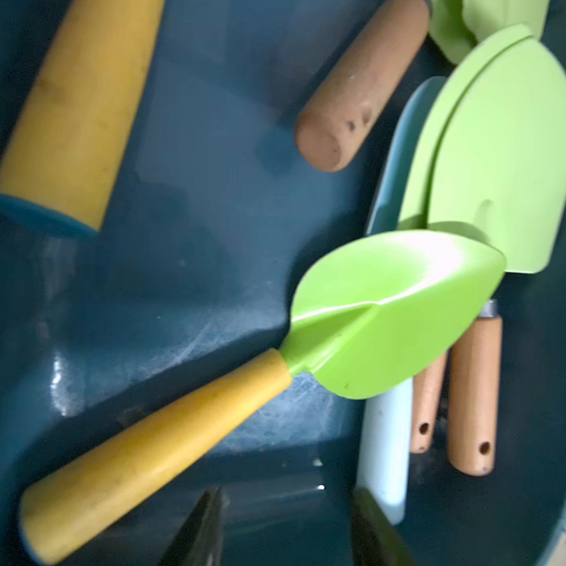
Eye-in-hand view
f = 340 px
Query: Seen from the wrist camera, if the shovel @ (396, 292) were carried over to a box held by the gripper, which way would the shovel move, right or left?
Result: left
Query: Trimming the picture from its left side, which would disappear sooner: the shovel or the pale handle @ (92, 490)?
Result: the pale handle
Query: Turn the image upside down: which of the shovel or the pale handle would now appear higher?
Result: the pale handle
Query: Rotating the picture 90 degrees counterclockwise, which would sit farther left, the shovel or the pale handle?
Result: the shovel
